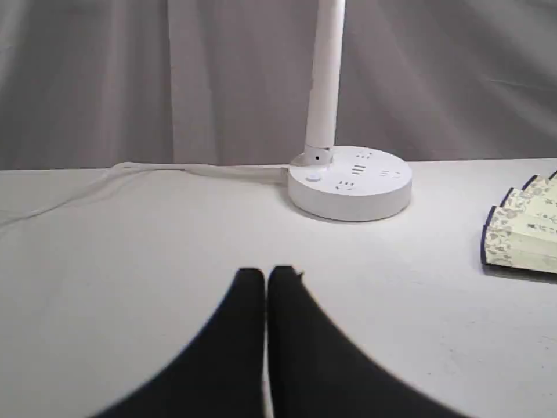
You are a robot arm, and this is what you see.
### If I'm looking through this camera, how far away is the spot at (253, 155)?
1.45 m

### Find the distance between the spot at (14, 319) and the spot at (444, 26).
1.33 m

### distance camera the spot at (14, 319)
0.43 m

### What depth would a depth sensor at the camera report for the spot at (283, 92)?
1.39 m

### what depth is the spot at (399, 176) at
0.60 m

### Checking: how far is the spot at (444, 26) from my camera right now?
1.42 m

### Report the depth value at the spot at (212, 153).
1.44 m

### The spot at (297, 130) is how far from the camera?
1.42 m

